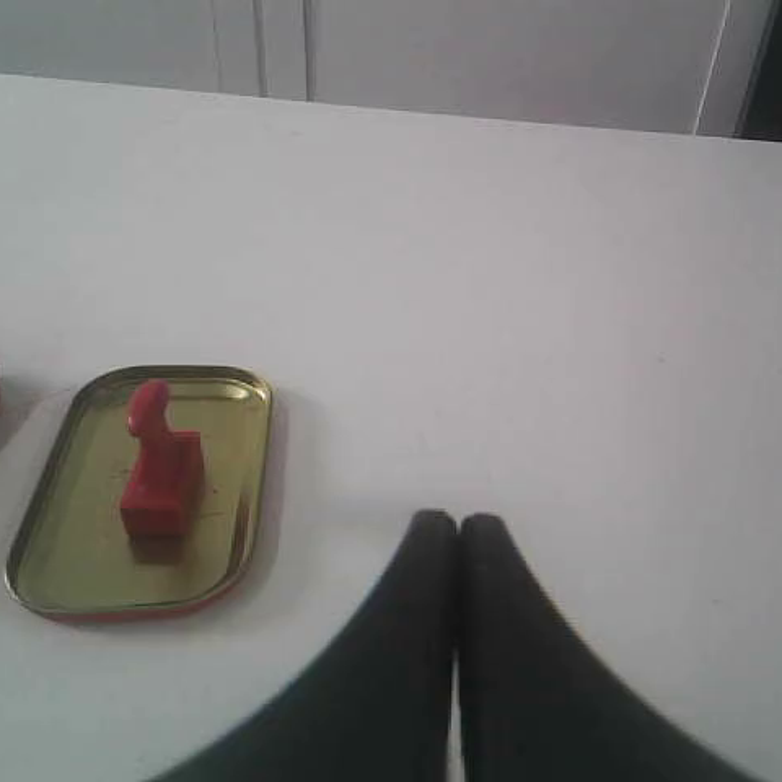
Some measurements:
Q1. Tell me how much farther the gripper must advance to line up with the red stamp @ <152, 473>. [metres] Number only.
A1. 0.183

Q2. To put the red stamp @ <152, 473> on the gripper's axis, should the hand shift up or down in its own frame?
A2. down

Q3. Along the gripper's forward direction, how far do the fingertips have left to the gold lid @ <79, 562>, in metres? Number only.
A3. 0.163

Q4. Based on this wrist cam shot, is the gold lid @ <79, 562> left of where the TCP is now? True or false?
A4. True

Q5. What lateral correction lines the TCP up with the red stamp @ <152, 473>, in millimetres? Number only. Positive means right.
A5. -121

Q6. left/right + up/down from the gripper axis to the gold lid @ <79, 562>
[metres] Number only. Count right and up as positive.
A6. -0.145, -0.110

